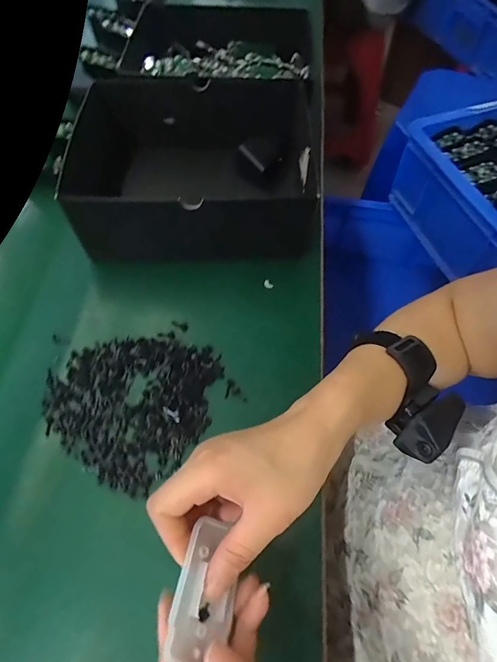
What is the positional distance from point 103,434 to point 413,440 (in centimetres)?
24.7

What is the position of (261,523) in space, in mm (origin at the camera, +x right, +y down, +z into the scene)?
(7, 109, 211)

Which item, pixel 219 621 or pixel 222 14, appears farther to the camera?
pixel 222 14

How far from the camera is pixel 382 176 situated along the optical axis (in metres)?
0.889

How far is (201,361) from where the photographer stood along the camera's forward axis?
354 mm

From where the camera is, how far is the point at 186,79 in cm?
41.8

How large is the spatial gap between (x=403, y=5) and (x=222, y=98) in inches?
38.77

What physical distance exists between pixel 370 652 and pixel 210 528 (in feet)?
0.617

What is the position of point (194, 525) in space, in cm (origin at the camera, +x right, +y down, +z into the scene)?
(-3.2, 11.5, 22.2)

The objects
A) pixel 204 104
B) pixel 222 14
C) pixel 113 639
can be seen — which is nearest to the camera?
pixel 113 639

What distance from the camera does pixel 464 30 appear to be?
972mm

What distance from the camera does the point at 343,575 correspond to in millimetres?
337

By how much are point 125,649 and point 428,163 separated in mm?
662

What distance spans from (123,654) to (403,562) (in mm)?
210

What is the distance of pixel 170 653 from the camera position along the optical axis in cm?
18.8

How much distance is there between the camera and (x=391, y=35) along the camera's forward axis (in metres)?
1.145

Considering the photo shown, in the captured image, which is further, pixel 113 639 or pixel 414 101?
pixel 414 101

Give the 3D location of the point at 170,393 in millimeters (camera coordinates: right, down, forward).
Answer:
(-70, 56, 334)

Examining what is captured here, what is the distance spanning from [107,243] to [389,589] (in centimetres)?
38.7

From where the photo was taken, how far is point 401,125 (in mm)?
787

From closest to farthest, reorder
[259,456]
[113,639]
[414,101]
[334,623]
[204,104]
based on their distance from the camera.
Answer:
[259,456]
[113,639]
[334,623]
[204,104]
[414,101]

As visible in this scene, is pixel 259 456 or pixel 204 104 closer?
pixel 259 456

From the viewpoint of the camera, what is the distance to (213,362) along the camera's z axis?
0.353 metres
